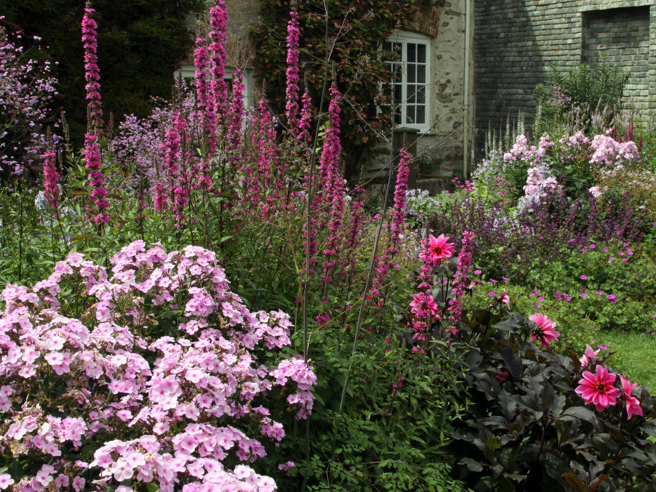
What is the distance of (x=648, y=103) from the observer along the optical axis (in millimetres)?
12480

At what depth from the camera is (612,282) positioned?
5.53 m

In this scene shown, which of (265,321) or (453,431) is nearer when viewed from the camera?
(265,321)

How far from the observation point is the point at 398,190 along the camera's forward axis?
109 inches

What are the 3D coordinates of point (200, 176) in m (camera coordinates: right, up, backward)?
(-0.56, 0.30, -2.73)

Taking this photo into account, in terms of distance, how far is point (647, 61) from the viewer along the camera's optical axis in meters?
12.6

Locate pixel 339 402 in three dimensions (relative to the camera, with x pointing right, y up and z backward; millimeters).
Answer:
(44, -581, -2298)

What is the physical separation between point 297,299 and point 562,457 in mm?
1216

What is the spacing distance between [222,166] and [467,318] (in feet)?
4.49

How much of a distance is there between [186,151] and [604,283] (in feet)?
13.7

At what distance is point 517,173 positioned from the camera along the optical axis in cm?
815

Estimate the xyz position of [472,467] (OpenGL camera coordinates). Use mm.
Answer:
(565, -866, -2406)

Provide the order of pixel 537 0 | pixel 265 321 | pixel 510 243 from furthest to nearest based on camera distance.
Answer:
pixel 537 0 → pixel 510 243 → pixel 265 321

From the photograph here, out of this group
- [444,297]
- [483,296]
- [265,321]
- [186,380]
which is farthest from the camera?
[483,296]

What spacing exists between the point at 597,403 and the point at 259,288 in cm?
142

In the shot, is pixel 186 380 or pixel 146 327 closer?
pixel 186 380

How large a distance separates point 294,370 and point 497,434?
1.08 m

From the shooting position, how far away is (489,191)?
324 inches

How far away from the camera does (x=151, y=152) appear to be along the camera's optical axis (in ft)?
19.5

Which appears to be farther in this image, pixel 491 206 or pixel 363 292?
pixel 491 206

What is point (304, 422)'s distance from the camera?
7.58 ft

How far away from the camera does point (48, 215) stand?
3.05m

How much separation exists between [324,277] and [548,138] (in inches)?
252
